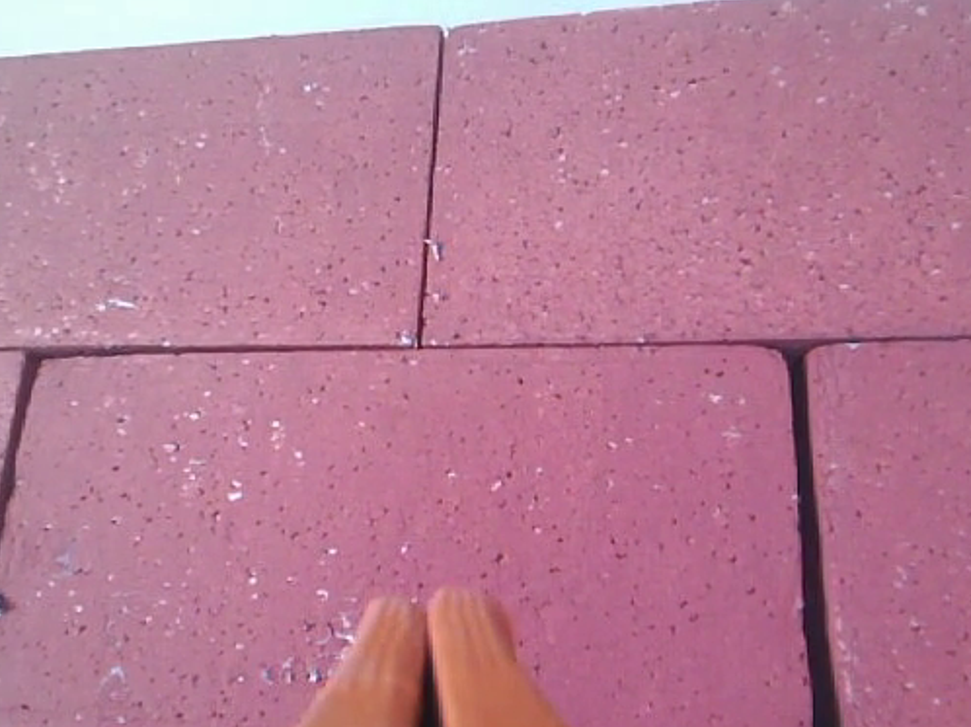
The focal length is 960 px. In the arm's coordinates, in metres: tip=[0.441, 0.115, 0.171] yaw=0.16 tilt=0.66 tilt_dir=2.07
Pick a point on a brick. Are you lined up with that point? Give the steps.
Brick: at (938, 437)
Where the gripper would land if lowered straight down: (558, 667)
Offset right in the image: about 0.100 m
Offset up in the image: about 0.060 m
Image right, in the arm's axes = (cos(yaw), sin(yaw)) = (cos(0.16), sin(0.16)) = (0.987, 0.159)
Image up, in the arm's axes = (-sin(yaw), cos(yaw)) = (-0.159, 0.987)
Move = offset right * image right + offset up * image up = 0.100 * (0.987, 0.159) + 0.060 * (-0.159, 0.987) = (0.089, 0.075) m
New position = tip + move = (0.441, 0.115) + (0.089, 0.075) = (0.530, 0.190) m
Distance to move = sqrt(0.089^2 + 0.075^2) = 0.116 m
Lined up (within 0.02 m)? 0.116 >= 0.02, so no
